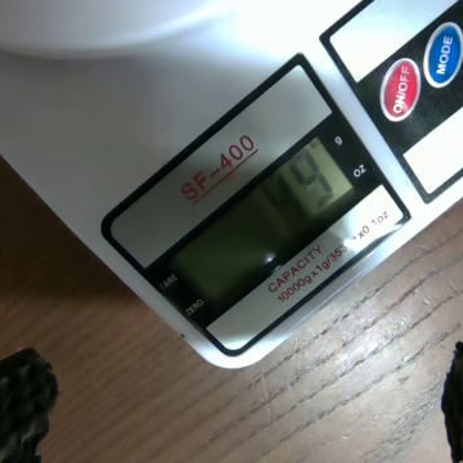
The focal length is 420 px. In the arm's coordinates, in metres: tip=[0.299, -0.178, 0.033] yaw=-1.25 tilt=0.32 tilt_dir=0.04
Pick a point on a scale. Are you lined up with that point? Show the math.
Scale: at (247, 140)
Going straight down, the gripper lands at: (240, 334)
Error right in the picture ≈ 0.001 m
Error up in the picture ≈ 0.056 m
Picture right, in the arm's axes = (cos(yaw), sin(yaw)) = (cos(-1.25), sin(-1.25)) = (0.315, -0.949)
Picture up, in the arm's axes = (-sin(yaw), cos(yaw)) = (0.949, 0.315)
Move = error right × picture right + error up × picture up = 0.001 × (0.315, -0.949) + 0.056 × (0.949, 0.315) = (0.053, 0.017) m
Goal = tip + move = (0.299, -0.178) + (0.053, 0.017) = (0.352, -0.161) m
Length of the move = √(0.053² + 0.017²) = 0.056 m
Lined up (within 0.02 m)? 0.056 ≥ 0.02, so no
